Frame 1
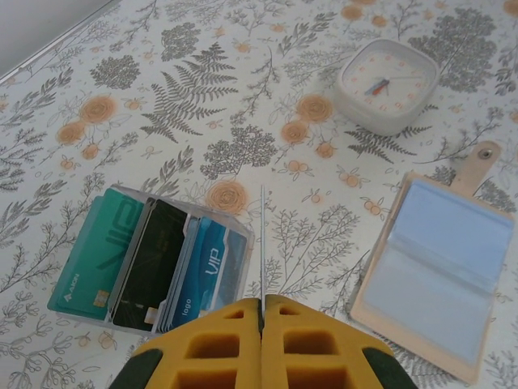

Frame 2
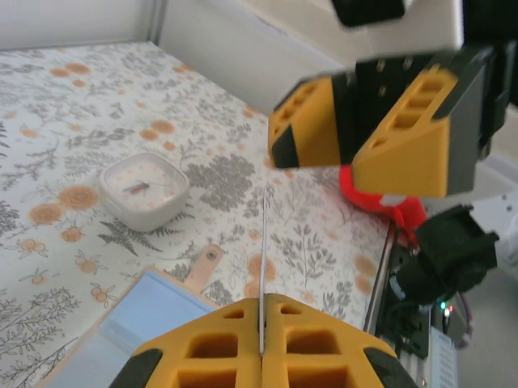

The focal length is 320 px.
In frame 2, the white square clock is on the left.
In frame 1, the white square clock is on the right.
